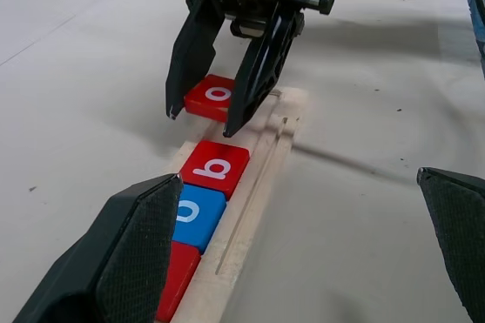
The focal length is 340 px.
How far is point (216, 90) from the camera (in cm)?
20.0
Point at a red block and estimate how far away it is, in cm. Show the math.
Location: (185, 255)
Edge pixels: (171, 320), (187, 245)
Apparent size = √((187 − 171)² + (320 − 245)²) = 77 px
Real size ≈ 3.1 cm
Distance from the camera = focal length × real size ÷ apparent size = 340 × 3.1 ÷ 77 = 13.7 cm
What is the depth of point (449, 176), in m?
0.09
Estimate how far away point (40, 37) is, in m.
0.32
